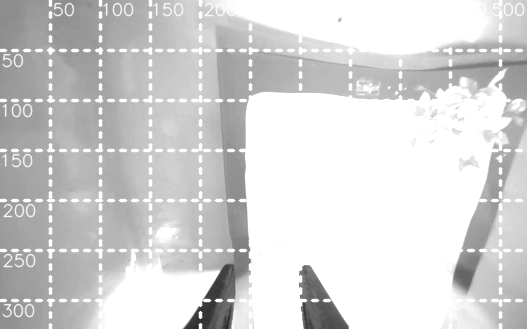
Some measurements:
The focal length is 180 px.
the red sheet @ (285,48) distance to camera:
8 cm.
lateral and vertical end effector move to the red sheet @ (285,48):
Right 1 cm, up 9 cm.
